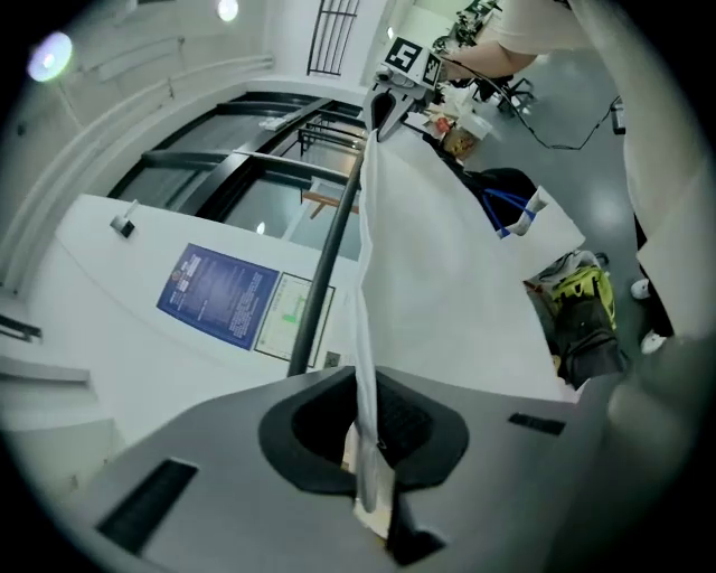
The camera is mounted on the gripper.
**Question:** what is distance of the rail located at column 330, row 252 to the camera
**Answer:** 0.24 meters.

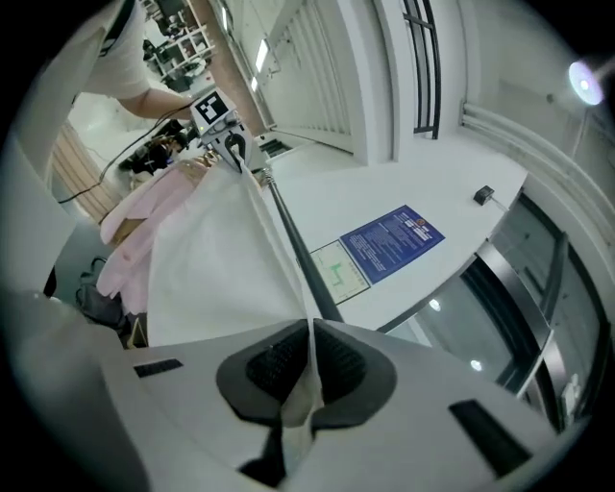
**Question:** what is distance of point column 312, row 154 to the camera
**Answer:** 1.70 meters.

